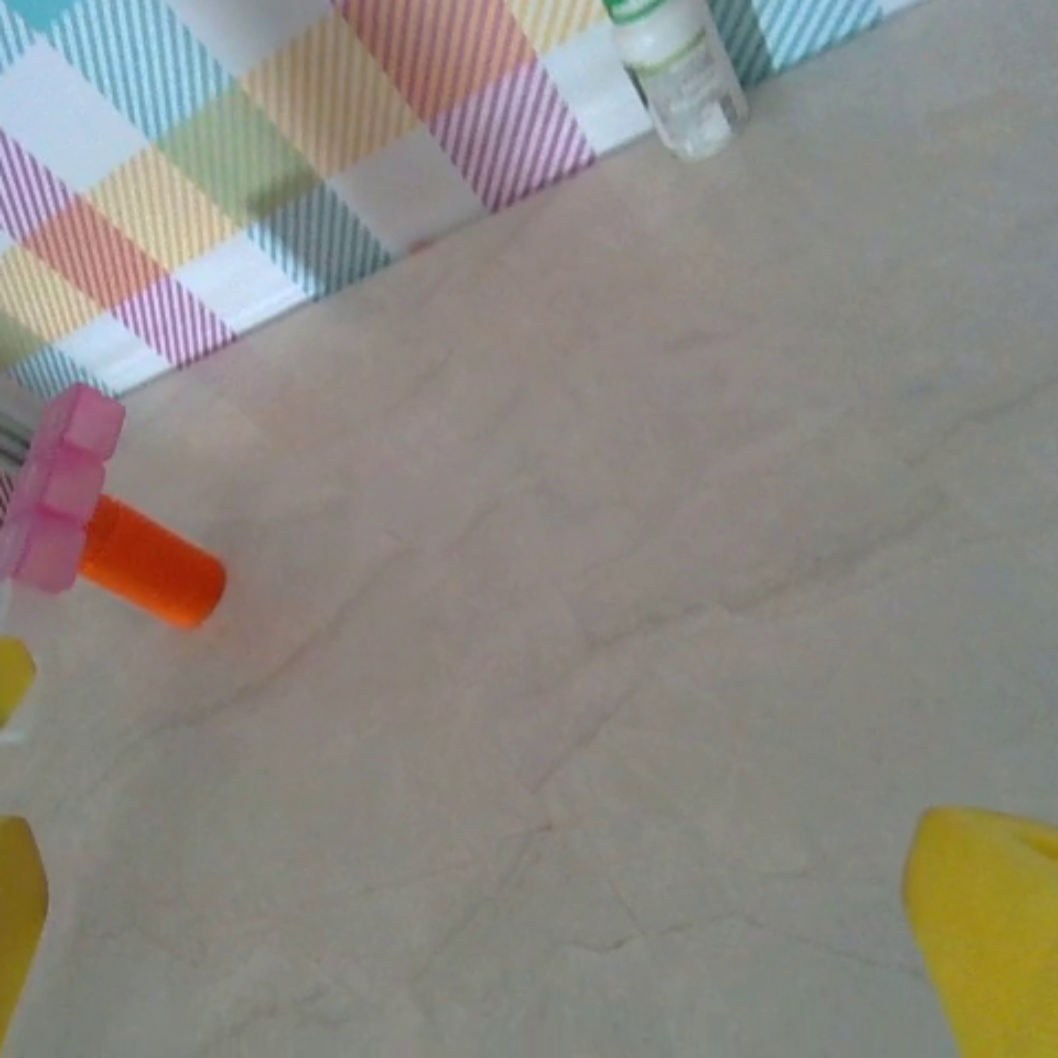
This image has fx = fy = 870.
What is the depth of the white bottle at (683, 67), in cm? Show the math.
True span ≈ 4.8 cm
Edge pixels: (637, 86), (723, 51)
Span in the image = √((723 − 637)² + (86 − 51)²) = 93 px
Distance = focal length × true span ÷ span in the image = 870 × 4.8 ÷ 93 = 44.9 cm
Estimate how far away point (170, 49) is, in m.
0.55
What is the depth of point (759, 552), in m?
0.36
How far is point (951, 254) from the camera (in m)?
0.38
